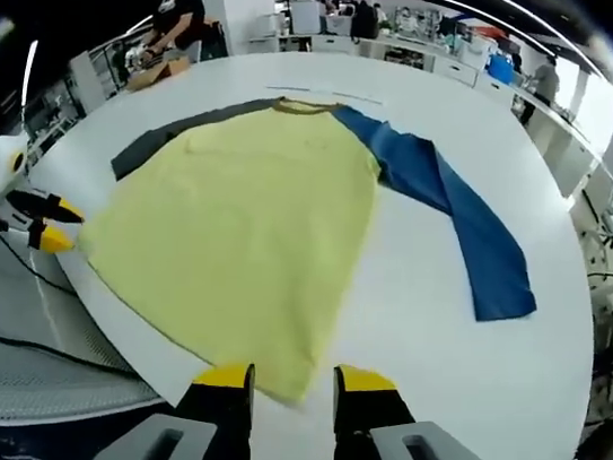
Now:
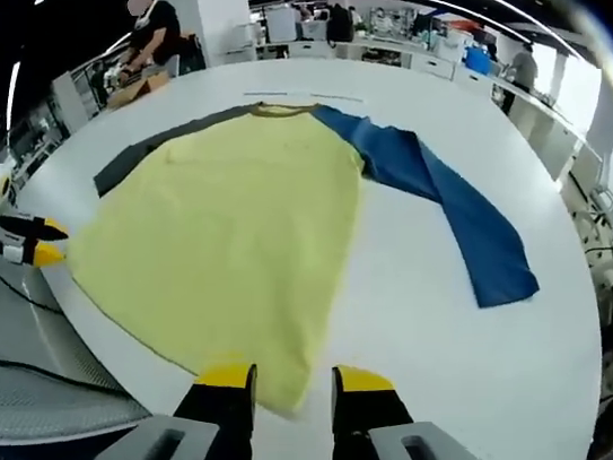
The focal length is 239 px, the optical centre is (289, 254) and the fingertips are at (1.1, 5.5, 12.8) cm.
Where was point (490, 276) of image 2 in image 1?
[491, 290]
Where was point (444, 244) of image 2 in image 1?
[450, 256]
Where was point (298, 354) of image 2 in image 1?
[306, 352]
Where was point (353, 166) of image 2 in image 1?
[370, 172]
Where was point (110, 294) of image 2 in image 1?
[125, 280]
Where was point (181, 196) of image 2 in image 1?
[200, 187]
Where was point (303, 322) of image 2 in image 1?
[312, 321]
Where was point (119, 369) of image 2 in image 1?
[131, 353]
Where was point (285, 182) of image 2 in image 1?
[303, 182]
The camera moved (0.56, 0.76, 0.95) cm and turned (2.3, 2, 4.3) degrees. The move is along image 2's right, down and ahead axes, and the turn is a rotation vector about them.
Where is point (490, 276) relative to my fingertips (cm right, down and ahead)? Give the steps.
In image 1: (491, 290)
Lens distortion: too large to triangulate
Depth ≈ 15.8 cm
Right of the camera ≈ 18.0 cm
Down from the camera ≈ 2.0 cm
Offset = (right, down, depth) - fingertips = (18.0, 2.0, 15.8) - (1.1, 5.5, 12.8) = (16.9, -3.5, 3.0) cm
If I closed now, would that point be between the fingertips? no
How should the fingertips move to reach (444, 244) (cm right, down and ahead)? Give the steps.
In image 1: (450, 256)
Lens distortion: large, but it has little effect on this depth
With the camera's turn undone = (450, 256) rotated by (-2.3, -2, -4.3) degrees = (438, 254)
Disparity in y = 254 - 244 = 10 px
Pixels from centre = 254 - 254 = 0 px
Depth = (focal length * move down - pixels from centre * move ahead) / disparity = (239 * 0.76 - 0 * 0.95) / 10 = (181.64 - 0) / 10 = 181.64 / 10 = 18.2 cm
Right of the camera ≈ 13.9 cm
Down from the camera ≈ -0.9 cm
Offset = (right, down, depth) - fingertips = (13.9, -0.9, 18.2) - (1.1, 5.5, 12.8) = (12.8, -6.4, 5.4) cm
If I closed now, would that point be between the fingertips? no
